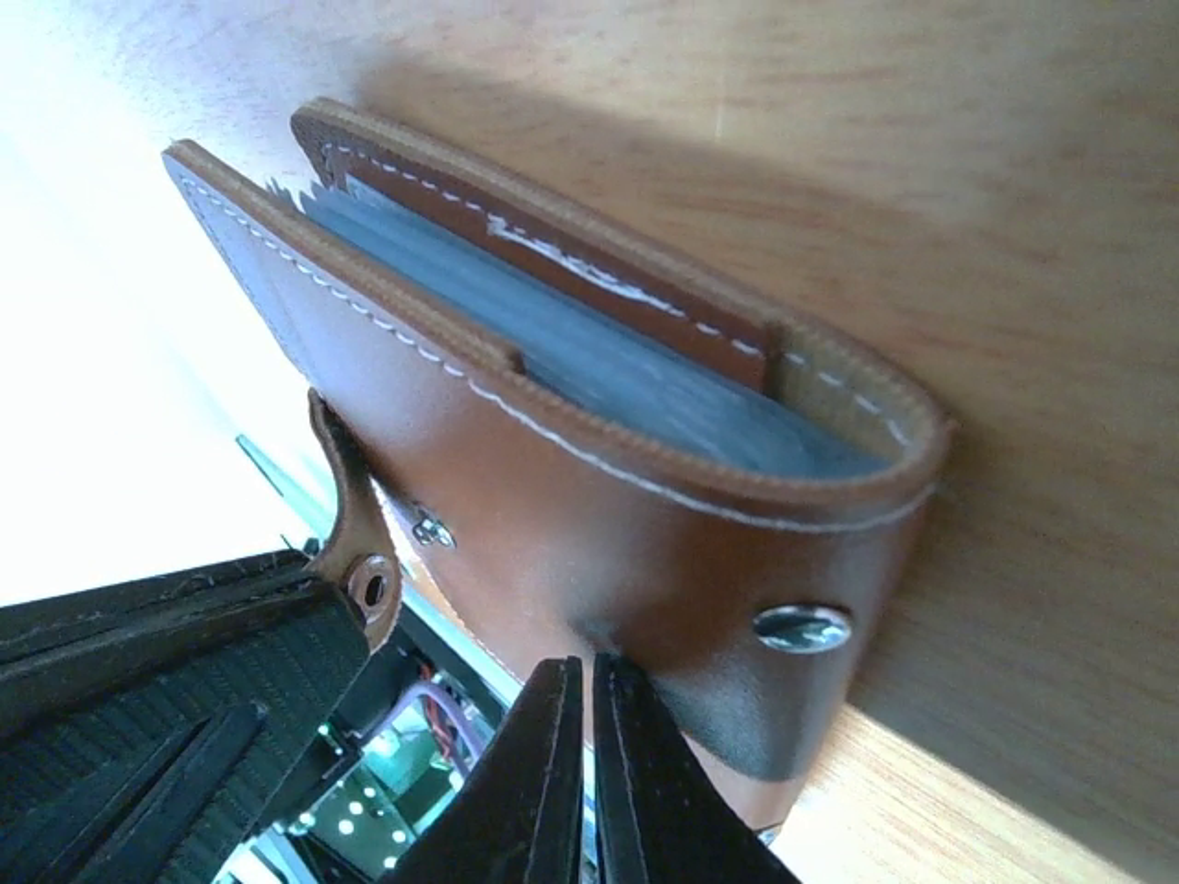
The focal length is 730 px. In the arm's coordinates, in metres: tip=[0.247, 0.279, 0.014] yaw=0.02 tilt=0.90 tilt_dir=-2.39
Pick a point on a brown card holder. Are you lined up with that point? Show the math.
Brown card holder: at (571, 535)
Going straight down, the gripper lands at: (605, 675)
Offset right in the image ≈ -0.004 m
Offset up in the image ≈ 0.038 m
Image right, in the arm's axes = (cos(yaw), sin(yaw)) = (cos(0.02), sin(0.02)) = (1.000, 0.020)
Image up, in the arm's axes = (-sin(yaw), cos(yaw)) = (-0.020, 1.000)
Move = offset right · image right + offset up · image up = -0.004 · (1.000, 0.020) + 0.038 · (-0.020, 1.000) = (-0.005, 0.038) m
Target = tip + move = (0.247, 0.279) + (-0.005, 0.038) = (0.242, 0.317) m
Distance to move = √((-0.005)² + 0.038²) = 0.038 m
Lined up (within 0.02 m)? 0.038 ≥ 0.02, so no
